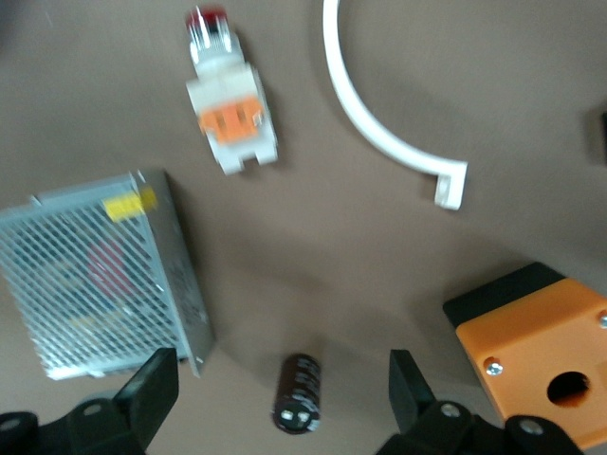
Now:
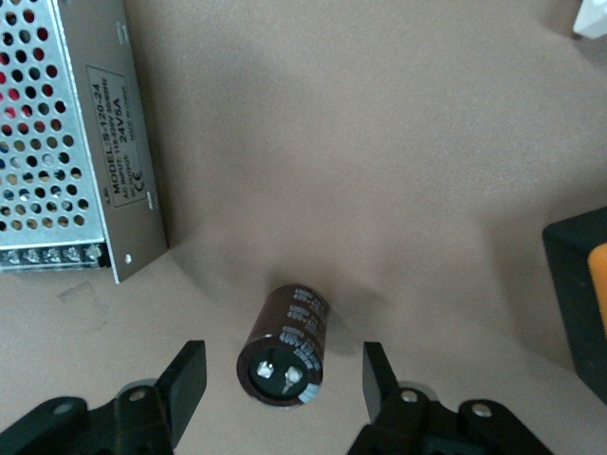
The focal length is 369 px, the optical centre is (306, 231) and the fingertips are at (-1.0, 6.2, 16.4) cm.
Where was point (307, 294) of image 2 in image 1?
[306, 361]
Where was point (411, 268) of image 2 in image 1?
[368, 333]
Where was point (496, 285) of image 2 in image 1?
[422, 338]
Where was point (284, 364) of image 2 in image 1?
[297, 410]
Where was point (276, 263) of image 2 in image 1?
[284, 339]
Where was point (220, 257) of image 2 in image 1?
[249, 341]
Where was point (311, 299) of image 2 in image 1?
[308, 364]
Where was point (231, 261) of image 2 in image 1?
[256, 342]
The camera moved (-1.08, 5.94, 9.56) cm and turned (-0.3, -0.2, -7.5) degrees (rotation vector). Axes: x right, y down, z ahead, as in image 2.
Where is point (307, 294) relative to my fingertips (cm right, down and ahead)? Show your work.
Same point in image 1: (306, 361)
Lens distortion: small
Corrected for the turn = (306, 361) rotated by (0.3, 0.2, 7.5) degrees = (290, 358)
Parallax in y = 358 - 294 = 64 px
Pixels from centre = 358 - 231 = 127 px
Depth = (focal length * move down - pixels from centre * move ahead) / parallax = (369 * 5.94 - 127 * 9.56) / 64 = (2191.86 - 1214.12) / 64 = 977.74 / 64 = 15.3 cm
Right of the camera = (x - centre x) * depth / focal length = (307 - 306) * 15.3 / 369 = 0.0 cm
Down from the camera = (y - centre y) * depth / focal length = (294 - 231) * 15.3 / 369 = 2.6 cm
From the fingertips = (right, down, depth) - fingertips = (0.0, 2.6, 15.3) - (-1.0, 6.2, 16.4) = (1.0, -3.6, -1.1) cm
Between the fingers? no
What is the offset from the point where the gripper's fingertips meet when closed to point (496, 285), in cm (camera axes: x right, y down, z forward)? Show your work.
Same point in image 1: (422, 338)
Lens distortion: small
Corrected for the turn = (422, 338) rotated by (0.3, 0.2, 7.5) degrees = (408, 350)
Parallax in x = 408 - 496 = -88 px
Pixels from centre = 408 - 306 = 102 px
Depth = (focal length * move right - pixels from centre * move ahead) / parallax = (369 * (-1.08) - 102 * 9.56) / (-88) = (-398.52 - 975.12) / (-88) = -1373.64 / (-88) = 15.6 cm
Right of the camera = (x - centre x) * depth / focal length = (496 - 306) * 15.6 / 369 = 8.0 cm
Down from the camera = (y - centre y) * depth / focal length = (285 - 231) * 15.6 / 369 = 2.3 cm
From the fingertips = (right, down, depth) - fingertips = (8.0, 2.3, 15.6) - (-1.0, 6.2, 16.4) = (9.0, -3.9, -0.8) cm
Between the fingers? no
